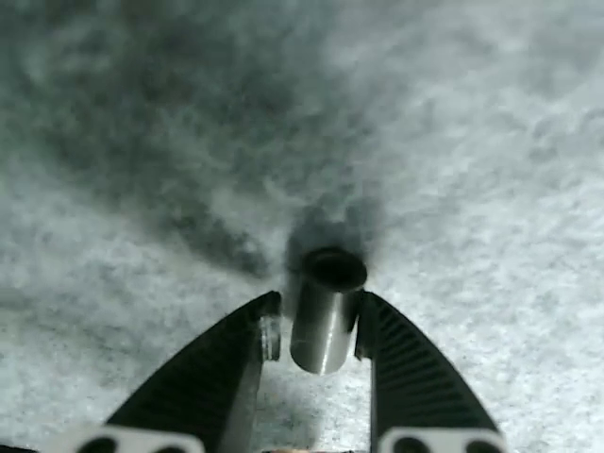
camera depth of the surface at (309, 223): 11.5 centimetres
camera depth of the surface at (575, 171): 10.4 centimetres
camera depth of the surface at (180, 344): 14.3 centimetres
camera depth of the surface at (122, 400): 16.2 centimetres
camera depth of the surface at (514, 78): 9.3 centimetres
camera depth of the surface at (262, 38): 9.0 centimetres
